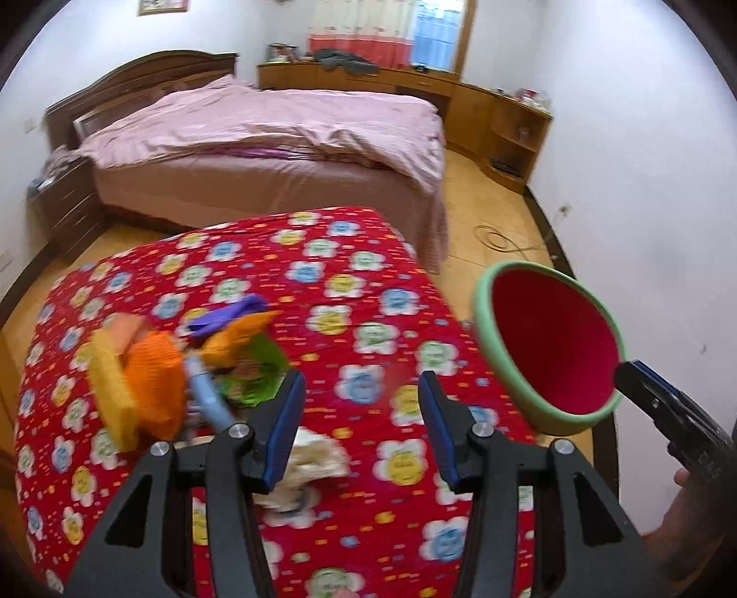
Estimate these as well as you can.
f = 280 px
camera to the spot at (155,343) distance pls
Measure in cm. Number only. 16.4
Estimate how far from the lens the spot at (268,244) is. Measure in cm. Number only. 33.8
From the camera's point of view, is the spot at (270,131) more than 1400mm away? no
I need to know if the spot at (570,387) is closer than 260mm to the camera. no
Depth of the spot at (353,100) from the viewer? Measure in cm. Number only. 148.0
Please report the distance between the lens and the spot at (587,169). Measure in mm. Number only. 1123
